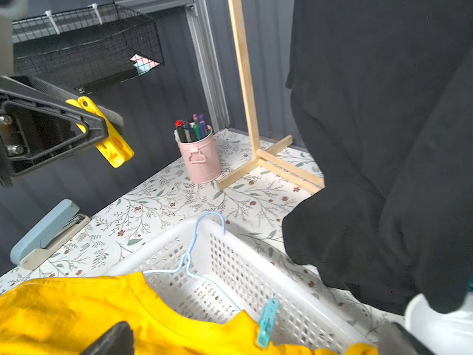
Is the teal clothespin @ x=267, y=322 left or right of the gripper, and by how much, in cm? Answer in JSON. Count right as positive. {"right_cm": 0.8}
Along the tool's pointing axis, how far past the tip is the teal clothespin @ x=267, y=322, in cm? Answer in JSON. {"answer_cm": 14.4}
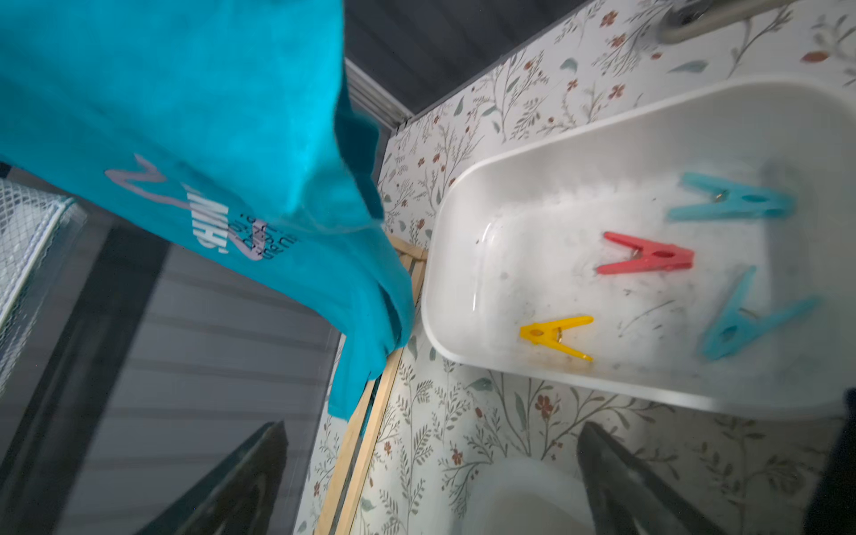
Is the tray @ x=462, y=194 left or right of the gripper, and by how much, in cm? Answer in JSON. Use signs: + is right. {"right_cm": 3.3}
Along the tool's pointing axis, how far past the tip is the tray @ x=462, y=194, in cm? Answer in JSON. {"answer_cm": 22.2}
